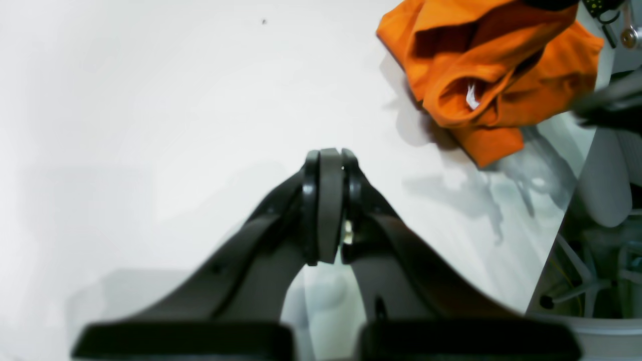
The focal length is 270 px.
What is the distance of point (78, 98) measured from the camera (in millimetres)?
116

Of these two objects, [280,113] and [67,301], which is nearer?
[67,301]

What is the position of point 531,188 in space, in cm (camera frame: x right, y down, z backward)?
(18.9, 0.5, -24.9)

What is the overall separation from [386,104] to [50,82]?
178mm

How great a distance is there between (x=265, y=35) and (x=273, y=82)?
0.100 feet

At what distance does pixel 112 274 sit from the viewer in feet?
0.36

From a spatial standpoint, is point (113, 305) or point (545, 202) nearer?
point (113, 305)

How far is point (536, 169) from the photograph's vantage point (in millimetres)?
260

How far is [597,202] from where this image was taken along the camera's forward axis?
83.1 centimetres

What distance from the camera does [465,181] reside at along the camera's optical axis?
8.32 inches

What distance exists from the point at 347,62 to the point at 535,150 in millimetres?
215

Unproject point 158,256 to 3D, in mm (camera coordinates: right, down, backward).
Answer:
(-73, 32, -117)

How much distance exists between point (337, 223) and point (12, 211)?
12.2 centimetres

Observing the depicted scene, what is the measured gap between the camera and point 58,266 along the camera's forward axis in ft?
0.34

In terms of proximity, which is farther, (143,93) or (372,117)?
(372,117)

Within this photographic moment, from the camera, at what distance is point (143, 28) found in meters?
0.13

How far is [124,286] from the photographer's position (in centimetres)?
11.0
